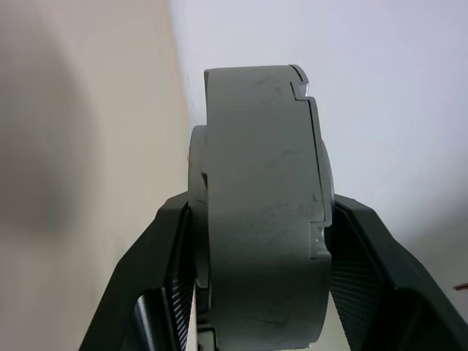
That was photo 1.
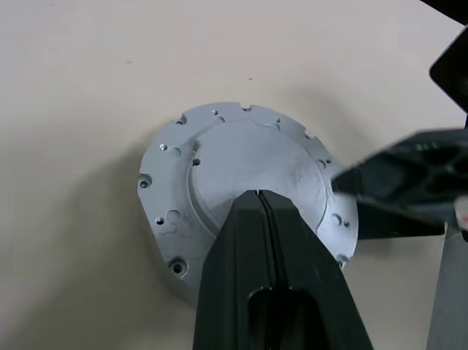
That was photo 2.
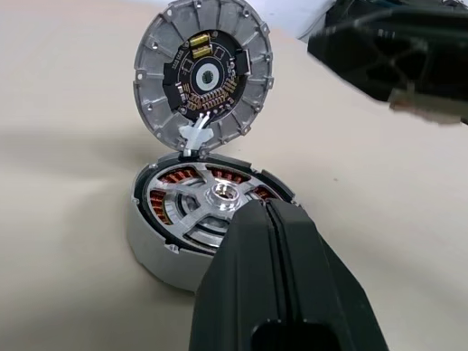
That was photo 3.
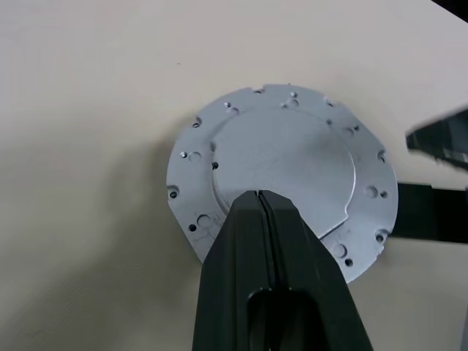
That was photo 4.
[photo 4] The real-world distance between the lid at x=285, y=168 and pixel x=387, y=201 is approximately 1.7 inches.
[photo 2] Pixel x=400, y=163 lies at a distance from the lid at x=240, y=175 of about 2.2 inches.
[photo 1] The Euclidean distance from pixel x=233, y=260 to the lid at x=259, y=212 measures 0.5 inches.
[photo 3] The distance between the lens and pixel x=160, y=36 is 6.9 inches.
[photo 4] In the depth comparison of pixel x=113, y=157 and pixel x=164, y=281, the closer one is pixel x=164, y=281.
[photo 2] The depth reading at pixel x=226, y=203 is 4.2 inches.
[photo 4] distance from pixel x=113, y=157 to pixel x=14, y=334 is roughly 3.0 inches
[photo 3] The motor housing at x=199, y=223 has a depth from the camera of 6.7 inches.
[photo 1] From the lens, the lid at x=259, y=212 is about 2.8 inches away.
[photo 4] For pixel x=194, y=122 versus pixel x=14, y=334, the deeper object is pixel x=194, y=122.
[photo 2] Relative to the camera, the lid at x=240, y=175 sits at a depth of 4.5 inches.
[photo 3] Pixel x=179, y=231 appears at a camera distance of 6.4 inches.
